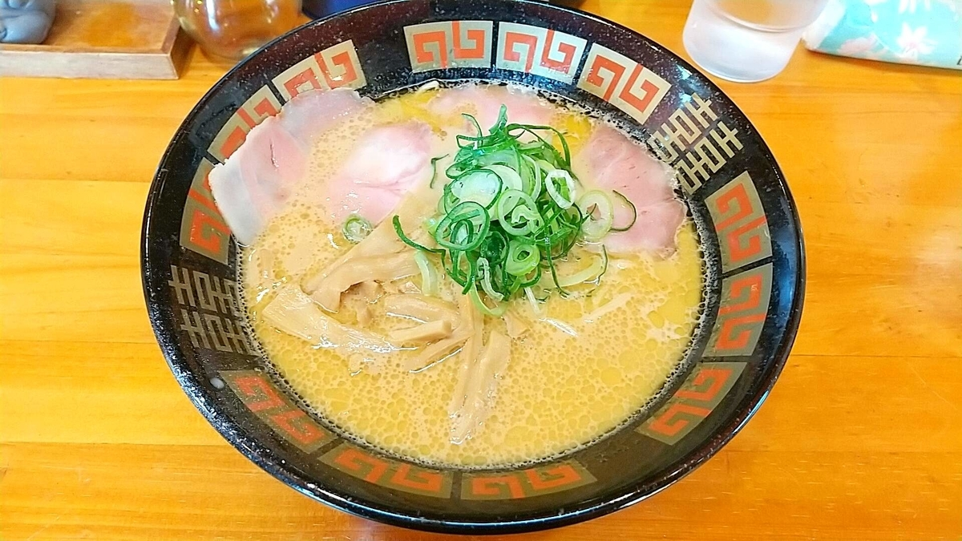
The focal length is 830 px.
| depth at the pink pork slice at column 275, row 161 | 0.282 m |
